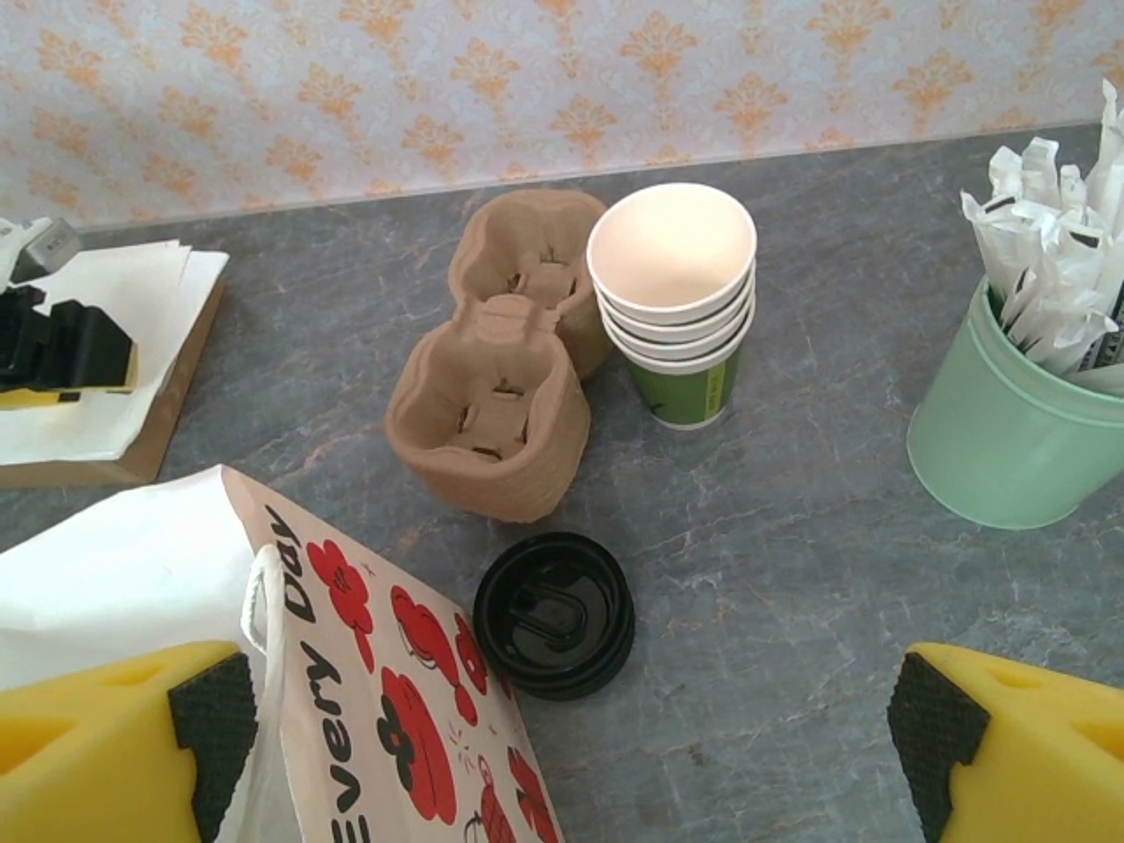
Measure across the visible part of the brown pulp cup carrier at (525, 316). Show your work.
Physical size: about 22.1 cm
Edge pixels: (458, 507), (569, 192)
Size in pixels = sqrt((569 - 458)^2 + (507 - 192)^2) = 334 px
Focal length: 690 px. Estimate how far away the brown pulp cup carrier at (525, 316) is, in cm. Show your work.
Depth = focal length * physical size / size in pixels = 690 * 22.1 / 334 = 45.7 cm
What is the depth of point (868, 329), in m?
0.49
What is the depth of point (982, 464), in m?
0.37
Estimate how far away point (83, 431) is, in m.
0.52
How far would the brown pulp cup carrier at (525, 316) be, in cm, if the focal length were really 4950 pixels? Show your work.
Depth = focal length * physical size / size in pixels = 4950 * 22.1 / 334 = 327.5 cm
